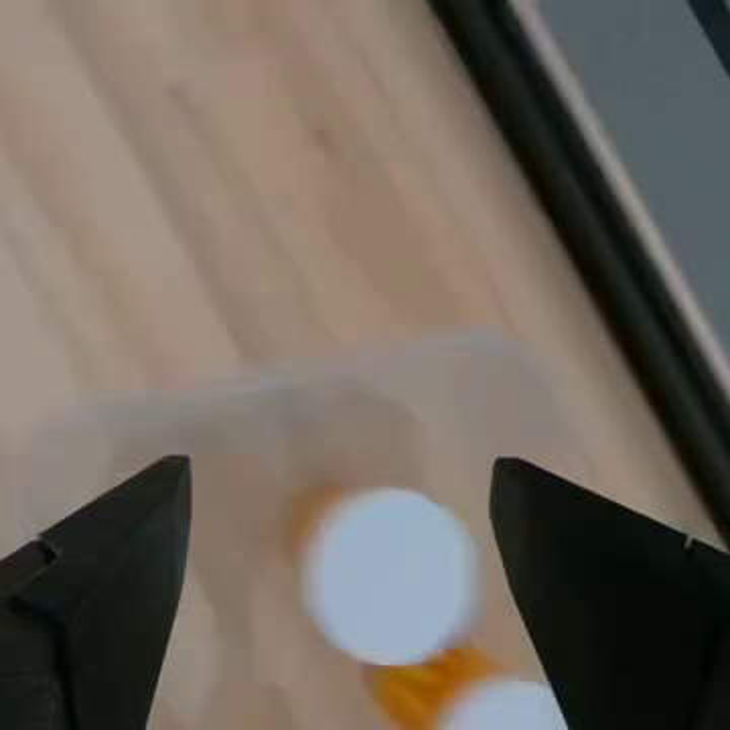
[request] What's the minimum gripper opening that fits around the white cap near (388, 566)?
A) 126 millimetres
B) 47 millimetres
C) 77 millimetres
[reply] B
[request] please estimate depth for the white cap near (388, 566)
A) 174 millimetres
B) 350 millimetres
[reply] A
